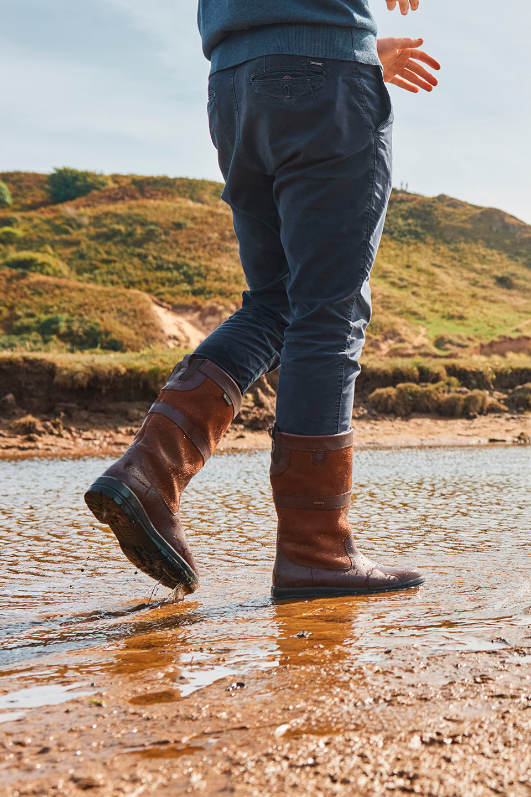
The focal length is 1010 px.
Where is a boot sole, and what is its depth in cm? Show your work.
Location: (336, 590)
Endpoints: (271, 594), (423, 581)
Size in the image = sqrt((423 - 271)^2 + (594 - 581)^2) = 153 px
Physical size: about 30.3 cm
Distance = focal length * physical size / size in the image = 1010 * 30.3 / 153 = 200.0 cm
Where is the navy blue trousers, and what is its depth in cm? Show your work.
Location: (301, 224)
Endpoints: (301, 431), (304, 58)
Size in the image = sqrt((304 - 301)^2 + (431 - 58)^2) = 373 px
Physical size: about 73.8 cm
Distance = focal length * physical size / size in the image = 1010 * 73.8 / 373 = 199.8 cm
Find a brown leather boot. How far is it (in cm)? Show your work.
Location: (166, 472)
Endpoints: (135, 565), (204, 360)
Size in the image = sqrt((204 - 135)^2 + (565 - 360)^2) = 216 px
Physical size: about 41.9 cm
Distance = focal length * physical size / size in the image = 1010 * 41.9 / 216 = 195.9 cm
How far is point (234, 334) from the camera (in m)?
2.118
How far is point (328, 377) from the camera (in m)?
1.989
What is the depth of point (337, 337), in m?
2.001
